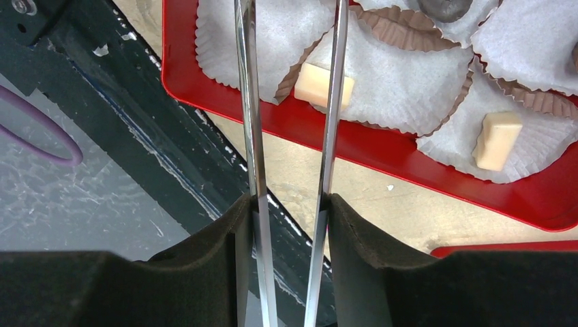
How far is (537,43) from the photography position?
0.548 ft

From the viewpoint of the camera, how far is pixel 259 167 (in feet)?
0.413

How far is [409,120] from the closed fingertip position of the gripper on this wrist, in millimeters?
104

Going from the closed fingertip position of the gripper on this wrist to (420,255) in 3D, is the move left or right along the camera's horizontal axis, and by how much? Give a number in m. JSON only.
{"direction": "right", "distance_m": 0.033}

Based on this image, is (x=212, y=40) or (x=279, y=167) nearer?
(x=212, y=40)

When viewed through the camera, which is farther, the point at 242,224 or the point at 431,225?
the point at 431,225

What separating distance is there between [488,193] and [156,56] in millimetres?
249

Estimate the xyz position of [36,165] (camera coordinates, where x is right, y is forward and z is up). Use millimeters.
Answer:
(-265, 300, 3)

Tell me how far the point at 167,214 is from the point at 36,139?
0.140m

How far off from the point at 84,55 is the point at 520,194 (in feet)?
1.084

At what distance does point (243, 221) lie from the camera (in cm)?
10.6

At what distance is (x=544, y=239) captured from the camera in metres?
0.250

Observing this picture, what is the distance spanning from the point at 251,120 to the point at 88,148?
23.4 centimetres

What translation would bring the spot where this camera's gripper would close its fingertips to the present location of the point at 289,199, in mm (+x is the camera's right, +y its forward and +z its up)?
(-3, 126, -13)

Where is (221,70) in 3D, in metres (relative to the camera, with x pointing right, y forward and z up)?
(-0.049, 0.197, 0.065)

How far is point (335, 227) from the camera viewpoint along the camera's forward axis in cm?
11.0

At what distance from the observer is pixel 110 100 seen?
242mm

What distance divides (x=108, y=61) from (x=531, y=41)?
28.4 cm

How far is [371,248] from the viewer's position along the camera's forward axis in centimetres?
8.0

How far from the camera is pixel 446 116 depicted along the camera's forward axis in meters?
0.185

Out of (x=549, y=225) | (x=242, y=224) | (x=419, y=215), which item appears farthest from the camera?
(x=419, y=215)

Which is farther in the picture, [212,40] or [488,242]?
[488,242]

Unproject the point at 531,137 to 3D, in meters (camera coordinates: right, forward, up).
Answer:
(0.155, 0.191, 0.020)

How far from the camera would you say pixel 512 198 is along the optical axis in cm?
19.0

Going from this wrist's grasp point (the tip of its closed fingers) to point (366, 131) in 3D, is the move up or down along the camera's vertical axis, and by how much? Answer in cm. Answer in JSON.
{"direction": "up", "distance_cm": 4.1}

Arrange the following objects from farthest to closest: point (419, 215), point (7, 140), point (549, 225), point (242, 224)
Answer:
point (7, 140) > point (419, 215) > point (549, 225) > point (242, 224)

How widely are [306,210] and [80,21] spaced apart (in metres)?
0.231
